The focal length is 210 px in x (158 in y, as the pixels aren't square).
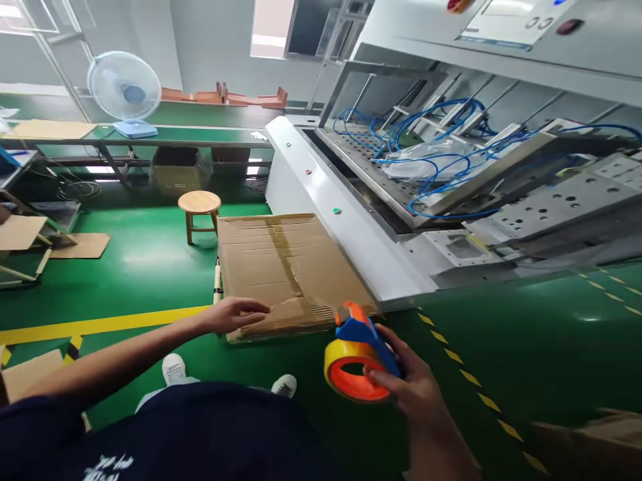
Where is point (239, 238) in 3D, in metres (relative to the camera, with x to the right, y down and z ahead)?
(-0.244, -0.006, 0.601)

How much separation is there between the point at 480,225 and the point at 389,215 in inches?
24.70

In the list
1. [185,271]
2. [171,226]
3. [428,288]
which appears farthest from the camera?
[171,226]

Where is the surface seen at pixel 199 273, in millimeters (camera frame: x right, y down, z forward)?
(-989, 372, 1545)

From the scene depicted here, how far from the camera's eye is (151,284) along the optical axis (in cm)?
138.6

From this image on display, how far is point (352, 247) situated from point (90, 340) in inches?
63.53

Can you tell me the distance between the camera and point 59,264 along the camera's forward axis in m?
1.113

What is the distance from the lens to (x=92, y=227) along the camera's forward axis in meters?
1.351

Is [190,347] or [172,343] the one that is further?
[190,347]

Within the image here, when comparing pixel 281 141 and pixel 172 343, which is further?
pixel 281 141

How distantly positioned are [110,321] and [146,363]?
118.3 cm

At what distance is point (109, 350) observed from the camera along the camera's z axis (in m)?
0.230

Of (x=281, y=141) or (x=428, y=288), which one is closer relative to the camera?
(x=428, y=288)

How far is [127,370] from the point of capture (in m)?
0.238

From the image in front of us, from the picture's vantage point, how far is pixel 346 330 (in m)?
0.304

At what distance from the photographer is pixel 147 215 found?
1.614 metres

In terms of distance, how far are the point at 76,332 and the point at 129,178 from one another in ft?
6.155

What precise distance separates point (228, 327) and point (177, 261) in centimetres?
152.7

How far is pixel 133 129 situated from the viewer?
1.106m

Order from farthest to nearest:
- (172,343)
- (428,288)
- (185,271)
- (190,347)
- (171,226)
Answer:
(171,226), (185,271), (190,347), (428,288), (172,343)

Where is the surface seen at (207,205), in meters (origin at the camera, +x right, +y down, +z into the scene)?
(-0.733, -0.308, 1.233)

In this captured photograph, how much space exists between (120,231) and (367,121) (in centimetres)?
222.3

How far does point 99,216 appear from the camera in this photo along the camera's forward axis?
1432 millimetres
